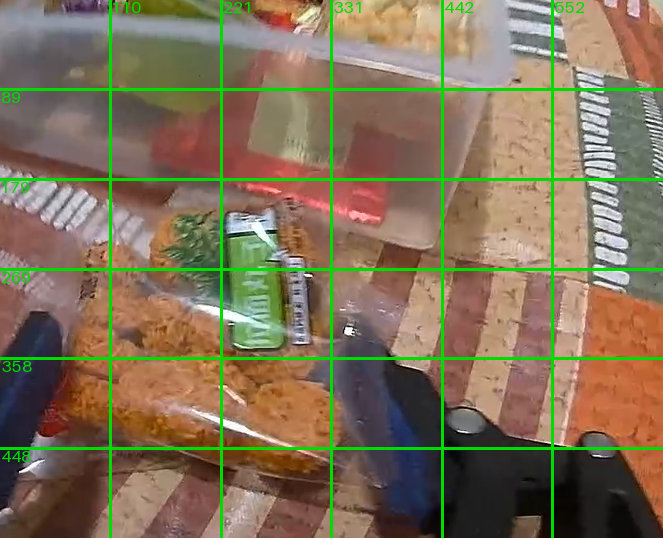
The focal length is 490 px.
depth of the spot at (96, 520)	99 mm
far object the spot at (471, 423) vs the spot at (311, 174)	the spot at (311, 174)
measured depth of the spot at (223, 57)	108 mm
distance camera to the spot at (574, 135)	183 mm
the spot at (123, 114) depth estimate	139 mm
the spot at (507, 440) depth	82 mm
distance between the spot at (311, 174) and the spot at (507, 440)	92 mm
